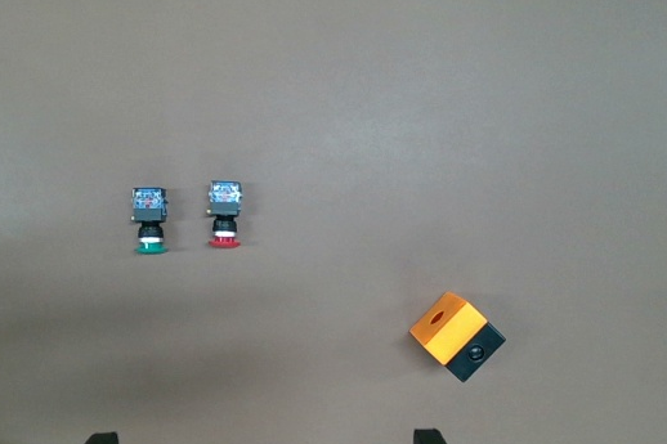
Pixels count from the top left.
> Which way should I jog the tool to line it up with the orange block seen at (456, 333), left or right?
From what I can see, right.
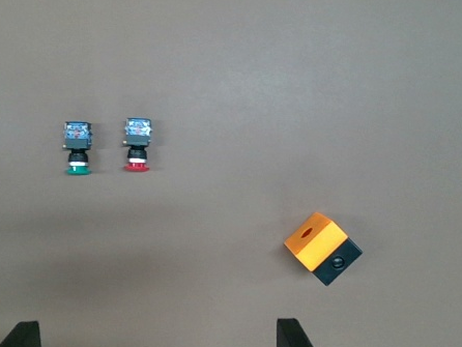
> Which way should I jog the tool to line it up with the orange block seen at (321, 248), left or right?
From what I can see, right.
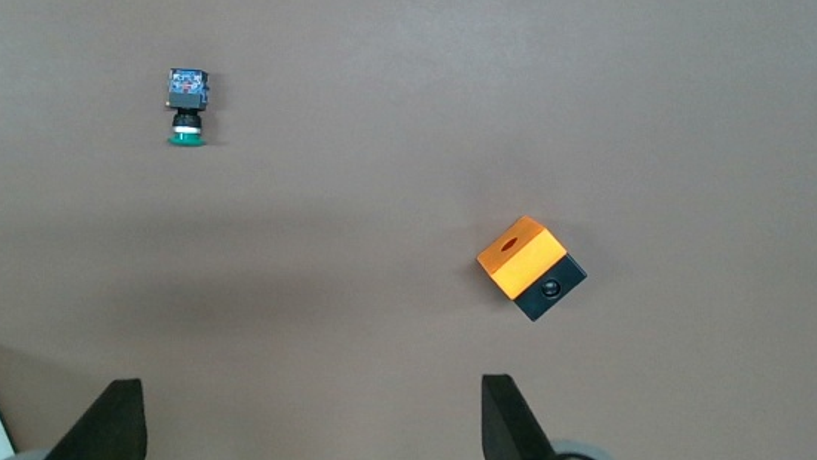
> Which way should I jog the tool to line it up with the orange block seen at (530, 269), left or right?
From what I can see, right.
